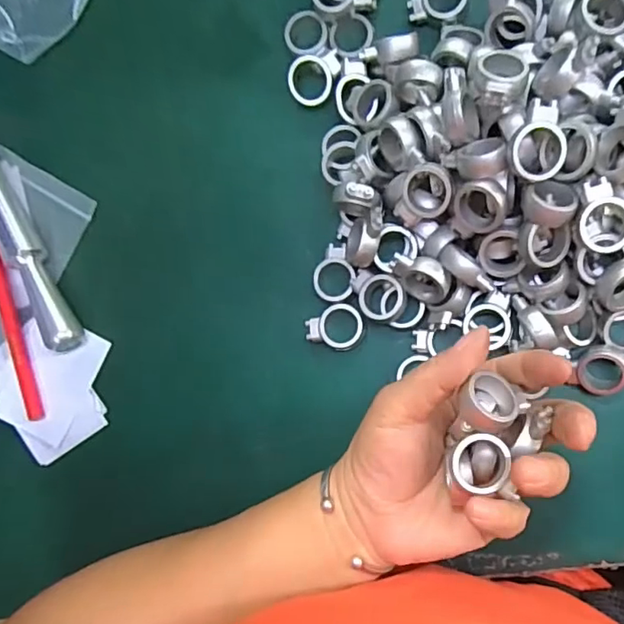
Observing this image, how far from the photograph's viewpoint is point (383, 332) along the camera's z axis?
0.318 meters

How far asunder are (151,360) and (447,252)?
7.67 inches

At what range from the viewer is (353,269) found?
318 mm

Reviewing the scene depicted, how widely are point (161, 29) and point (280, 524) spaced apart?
1.009 ft

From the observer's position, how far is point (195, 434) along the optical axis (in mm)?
340

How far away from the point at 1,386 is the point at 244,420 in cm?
16.1

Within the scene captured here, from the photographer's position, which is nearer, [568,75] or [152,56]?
[568,75]

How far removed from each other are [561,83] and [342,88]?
0.122 metres

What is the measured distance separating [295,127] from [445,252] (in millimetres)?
123

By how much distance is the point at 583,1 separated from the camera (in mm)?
273

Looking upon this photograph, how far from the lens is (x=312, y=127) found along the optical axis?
34.3cm

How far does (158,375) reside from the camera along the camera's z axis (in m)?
0.360

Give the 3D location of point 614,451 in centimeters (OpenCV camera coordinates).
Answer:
(16.8, 7.7, 27.2)

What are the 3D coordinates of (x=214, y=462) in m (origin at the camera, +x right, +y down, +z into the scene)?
(-0.055, 0.092, 0.329)

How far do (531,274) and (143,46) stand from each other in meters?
0.278

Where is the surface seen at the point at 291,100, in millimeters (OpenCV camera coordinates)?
(-7, -120, 348)

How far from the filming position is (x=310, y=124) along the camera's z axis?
344 millimetres

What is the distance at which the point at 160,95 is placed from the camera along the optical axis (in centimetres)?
38.4

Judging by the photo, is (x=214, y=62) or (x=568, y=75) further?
(x=214, y=62)

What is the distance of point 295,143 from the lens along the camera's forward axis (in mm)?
345
